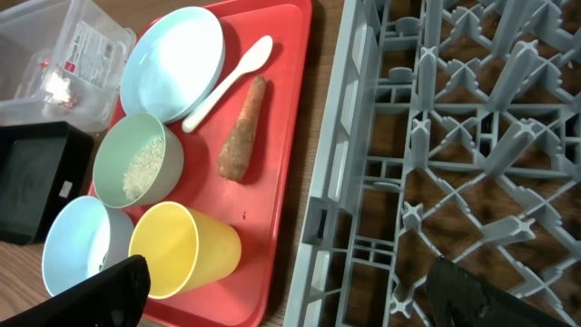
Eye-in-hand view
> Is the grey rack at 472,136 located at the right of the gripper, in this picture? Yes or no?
yes
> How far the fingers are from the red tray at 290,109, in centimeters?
~23.5 centimeters
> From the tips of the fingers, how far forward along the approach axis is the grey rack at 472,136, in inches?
~6.0 inches
